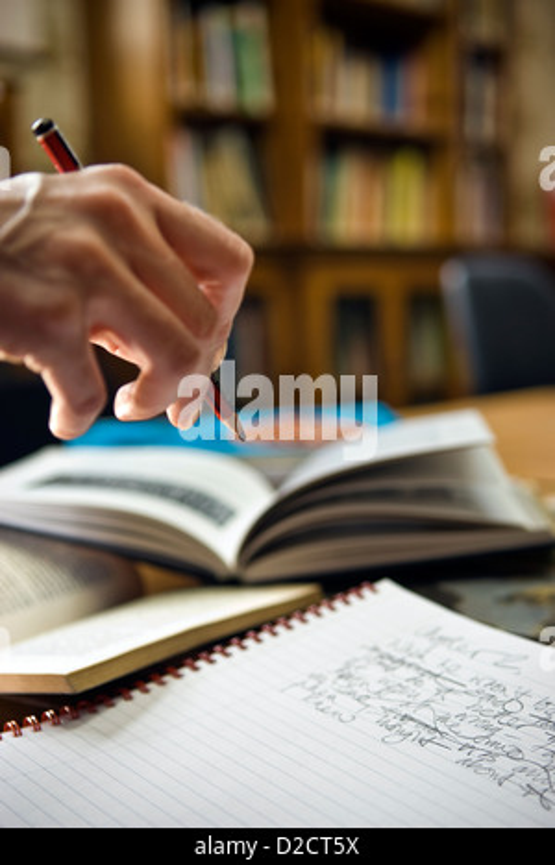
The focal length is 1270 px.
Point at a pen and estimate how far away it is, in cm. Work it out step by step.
Pixel: (73, 163)
Edges: (39, 122), (243, 440)
Apparent size = √((243 − 39)² + (440 − 122)²) = 378 px
True size ≈ 16.0 cm
Distance = focal length × true size ÷ apparent size = 1270 × 16.0 ÷ 378 = 53.8 cm
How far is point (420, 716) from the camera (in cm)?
54.4
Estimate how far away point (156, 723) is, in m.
0.547
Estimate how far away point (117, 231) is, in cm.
51.0
